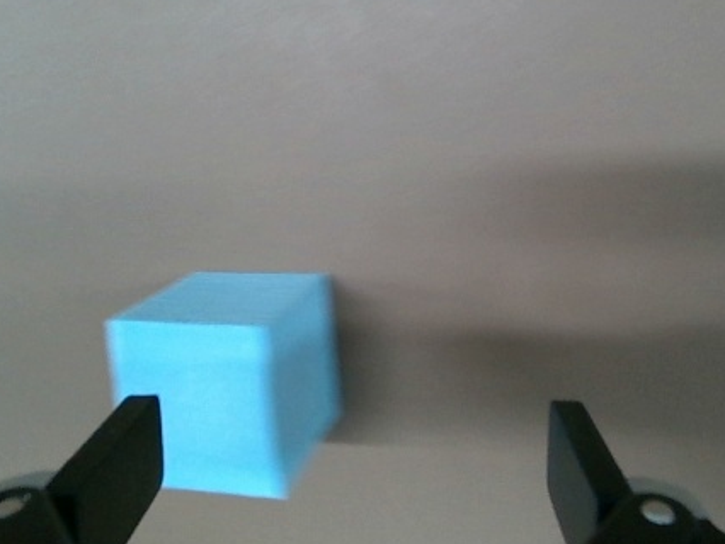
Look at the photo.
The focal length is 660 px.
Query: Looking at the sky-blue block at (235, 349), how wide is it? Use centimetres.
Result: I'd estimate 8.2 cm.
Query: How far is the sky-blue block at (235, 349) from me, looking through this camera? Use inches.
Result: Roughly 8.1 in.
